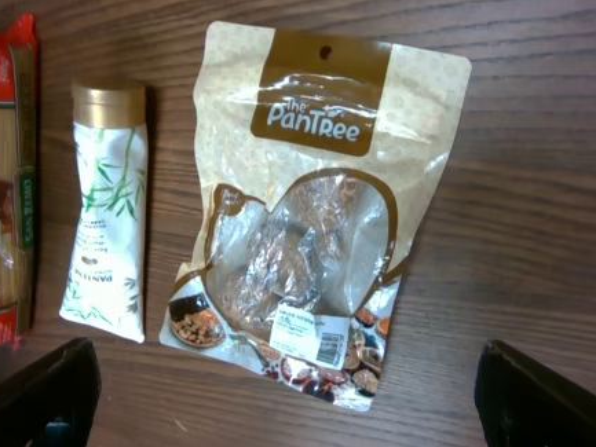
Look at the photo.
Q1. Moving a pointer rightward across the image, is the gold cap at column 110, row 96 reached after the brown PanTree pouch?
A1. no

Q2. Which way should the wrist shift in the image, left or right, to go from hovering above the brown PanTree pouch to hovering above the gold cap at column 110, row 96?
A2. left

